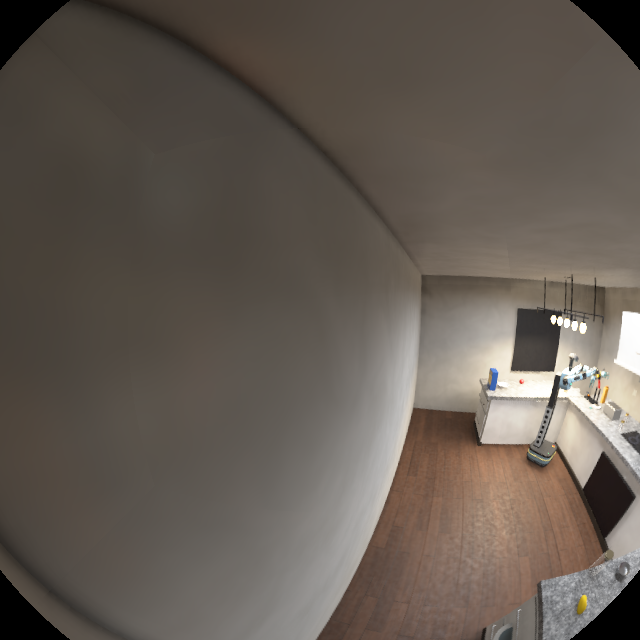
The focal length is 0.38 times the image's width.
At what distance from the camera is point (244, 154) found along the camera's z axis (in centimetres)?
24.7

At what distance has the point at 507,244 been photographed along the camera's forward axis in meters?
1.118

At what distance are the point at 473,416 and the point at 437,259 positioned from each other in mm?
3625

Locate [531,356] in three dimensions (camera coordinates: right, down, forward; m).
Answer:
(4.030, 0.696, 3.401)

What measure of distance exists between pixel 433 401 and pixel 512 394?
1.848 m

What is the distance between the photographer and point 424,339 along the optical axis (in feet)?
14.473

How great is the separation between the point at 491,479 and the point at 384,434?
8.298 ft

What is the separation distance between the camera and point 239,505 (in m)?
0.258

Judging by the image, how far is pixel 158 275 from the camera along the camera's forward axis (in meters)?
0.175

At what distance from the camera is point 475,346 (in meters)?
3.969

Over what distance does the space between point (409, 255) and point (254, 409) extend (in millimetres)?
1971

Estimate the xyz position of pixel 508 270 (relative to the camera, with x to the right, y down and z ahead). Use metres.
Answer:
(2.384, -0.626, 2.410)

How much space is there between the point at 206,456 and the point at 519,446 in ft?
14.993

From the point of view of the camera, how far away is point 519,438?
265.8cm

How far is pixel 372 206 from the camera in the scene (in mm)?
791

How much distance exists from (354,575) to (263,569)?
2081 mm

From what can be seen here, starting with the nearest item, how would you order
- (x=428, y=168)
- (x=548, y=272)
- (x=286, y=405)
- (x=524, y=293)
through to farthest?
(x=286, y=405) < (x=428, y=168) < (x=548, y=272) < (x=524, y=293)

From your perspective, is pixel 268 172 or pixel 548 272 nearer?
pixel 268 172

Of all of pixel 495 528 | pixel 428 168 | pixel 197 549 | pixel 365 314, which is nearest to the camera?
pixel 197 549

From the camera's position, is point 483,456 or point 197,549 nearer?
point 197,549

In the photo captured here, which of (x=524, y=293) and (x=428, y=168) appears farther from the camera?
(x=524, y=293)

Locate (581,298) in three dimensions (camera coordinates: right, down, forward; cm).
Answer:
(510.0, -41.9, 278.6)

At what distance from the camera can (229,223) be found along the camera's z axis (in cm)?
24.5
